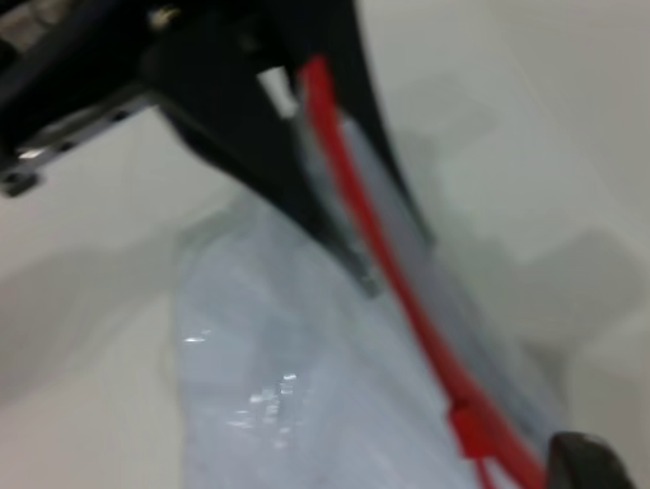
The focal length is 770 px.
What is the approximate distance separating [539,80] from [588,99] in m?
0.03

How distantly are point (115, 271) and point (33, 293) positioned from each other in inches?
2.40

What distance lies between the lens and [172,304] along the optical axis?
416 millimetres

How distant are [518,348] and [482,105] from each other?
15.5cm

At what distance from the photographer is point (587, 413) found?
0.917 ft

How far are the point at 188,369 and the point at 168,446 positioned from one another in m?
0.04

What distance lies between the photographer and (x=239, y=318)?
386 mm

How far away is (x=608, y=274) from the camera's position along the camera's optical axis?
1.028 feet

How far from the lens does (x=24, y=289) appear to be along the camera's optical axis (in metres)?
0.48

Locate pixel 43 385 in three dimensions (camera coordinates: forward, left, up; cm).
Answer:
(42.0, 15.1, -7.6)

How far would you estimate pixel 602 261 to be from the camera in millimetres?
319

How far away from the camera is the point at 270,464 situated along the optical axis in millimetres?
323

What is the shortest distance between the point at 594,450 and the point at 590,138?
27.5 centimetres

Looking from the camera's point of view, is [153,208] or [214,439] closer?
[214,439]

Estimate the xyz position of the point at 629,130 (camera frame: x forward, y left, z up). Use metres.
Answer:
(0.357, -0.139, 0.052)

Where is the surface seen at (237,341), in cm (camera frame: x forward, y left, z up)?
(37.7, 4.3, -4.8)

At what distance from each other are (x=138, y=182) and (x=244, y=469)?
0.777ft

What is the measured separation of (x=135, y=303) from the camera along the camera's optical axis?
42.9cm

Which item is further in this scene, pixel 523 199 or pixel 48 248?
pixel 48 248

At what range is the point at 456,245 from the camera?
35.8 centimetres

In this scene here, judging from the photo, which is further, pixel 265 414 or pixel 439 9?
pixel 439 9
